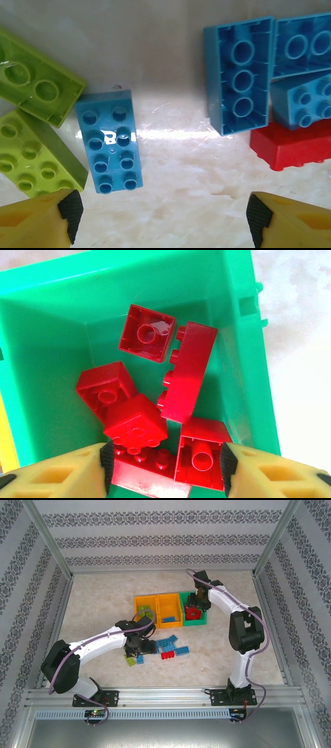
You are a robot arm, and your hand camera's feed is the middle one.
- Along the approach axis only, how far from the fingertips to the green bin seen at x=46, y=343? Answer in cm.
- 5.0cm
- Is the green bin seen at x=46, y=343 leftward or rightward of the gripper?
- Left
